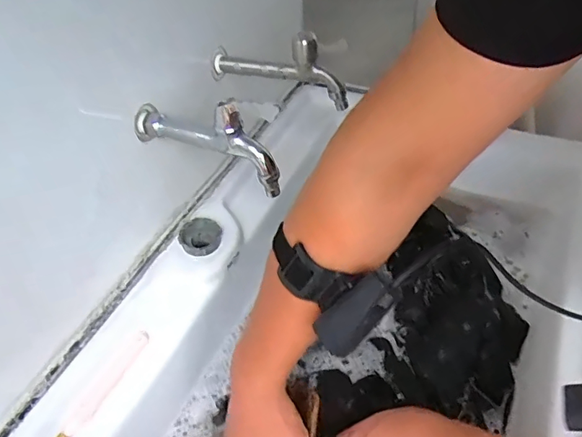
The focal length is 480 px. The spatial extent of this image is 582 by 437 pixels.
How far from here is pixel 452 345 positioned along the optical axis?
566 millimetres

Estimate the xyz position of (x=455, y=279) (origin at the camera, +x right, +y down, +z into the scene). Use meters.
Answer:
(0.232, 0.087, 0.681)

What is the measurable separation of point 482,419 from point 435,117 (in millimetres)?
381

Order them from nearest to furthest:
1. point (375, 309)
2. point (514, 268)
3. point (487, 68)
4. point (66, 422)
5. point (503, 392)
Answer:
point (487, 68), point (375, 309), point (66, 422), point (503, 392), point (514, 268)

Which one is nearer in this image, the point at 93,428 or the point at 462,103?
the point at 462,103

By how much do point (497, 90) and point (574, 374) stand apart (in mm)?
346

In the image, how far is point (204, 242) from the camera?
62.0 centimetres

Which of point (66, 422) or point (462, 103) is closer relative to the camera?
point (462, 103)

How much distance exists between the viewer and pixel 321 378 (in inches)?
23.05

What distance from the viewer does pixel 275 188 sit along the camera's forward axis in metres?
0.494

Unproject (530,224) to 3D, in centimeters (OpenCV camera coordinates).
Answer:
(35.9, 0.9, 73.0)

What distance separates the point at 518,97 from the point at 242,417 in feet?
1.080

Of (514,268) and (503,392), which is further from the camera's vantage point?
(514,268)

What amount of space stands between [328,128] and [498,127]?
0.499 metres

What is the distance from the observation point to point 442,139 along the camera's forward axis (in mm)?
332

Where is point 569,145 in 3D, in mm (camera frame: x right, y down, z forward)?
(401, -105, 709)

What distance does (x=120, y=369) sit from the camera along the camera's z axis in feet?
1.655

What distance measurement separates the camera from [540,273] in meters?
0.673

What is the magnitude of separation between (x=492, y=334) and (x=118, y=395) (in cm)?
42.5

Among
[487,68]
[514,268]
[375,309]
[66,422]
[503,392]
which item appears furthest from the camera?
[514,268]

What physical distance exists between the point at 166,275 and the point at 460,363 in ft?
1.177

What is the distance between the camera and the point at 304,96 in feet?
2.790

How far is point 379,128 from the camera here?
334 mm
